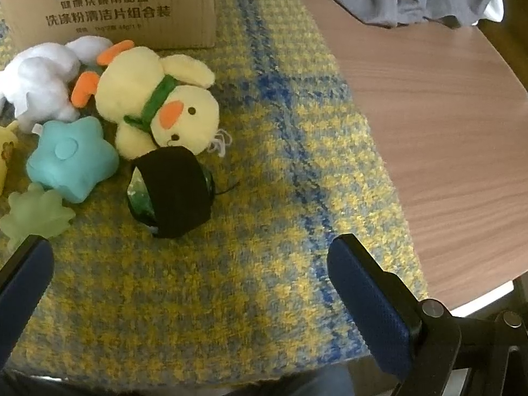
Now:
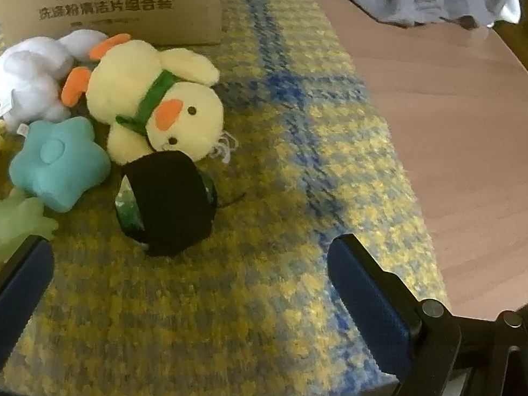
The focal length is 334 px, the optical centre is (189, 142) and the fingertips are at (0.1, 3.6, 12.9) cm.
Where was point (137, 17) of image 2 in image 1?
[138, 24]
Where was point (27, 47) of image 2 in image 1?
[38, 53]
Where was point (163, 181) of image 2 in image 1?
[169, 173]
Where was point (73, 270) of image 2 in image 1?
[88, 255]
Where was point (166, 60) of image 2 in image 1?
[168, 65]
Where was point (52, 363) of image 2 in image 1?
[72, 339]
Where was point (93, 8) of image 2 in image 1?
[98, 15]
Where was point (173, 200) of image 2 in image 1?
[178, 188]
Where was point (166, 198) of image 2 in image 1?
[172, 187]
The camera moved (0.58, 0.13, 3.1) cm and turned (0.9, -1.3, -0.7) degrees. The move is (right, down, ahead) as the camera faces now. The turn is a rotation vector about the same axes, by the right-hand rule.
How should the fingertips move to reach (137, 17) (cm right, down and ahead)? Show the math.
Same point in image 1: (138, 24)
Lens distortion: small
Corrected for the turn = (138, 24) rotated by (-0.9, 1.3, 0.7) degrees = (147, 30)
Shift in y = 30 − 17 = 13 px
Pixels from centre = 30 − 142 = -112 px
Depth = (focal length × move down − pixels from centre × move ahead) / shift = (334 × 0.13 − (-112) × 3.1) / 13 = (43.42 − (-347.2)) / 13 = 390.62 / 13 = 30.0 cm
Right of the camera ≈ -5.0 cm
Down from the camera ≈ -11.9 cm
From the fingertips = (right, down, depth) − fingertips = (-5.0, -11.9, 30.0) − (0.1, 3.6, 12.9) = (-5.1, -15.5, 17.1) cm
Would closing now pinch that exact spot? no
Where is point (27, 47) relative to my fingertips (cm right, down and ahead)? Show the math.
Same point in image 1: (38, 53)
Lens distortion: too large to triangulate
Depth ≈ 26.2 cm
Right of the camera ≈ -14.4 cm
Down from the camera ≈ -8.4 cm
From the fingertips = (right, down, depth) − fingertips = (-14.4, -8.4, 26.2) − (0.1, 3.6, 12.9) = (-14.5, -12.0, 13.3) cm
Would closing now pinch that exact spot? no
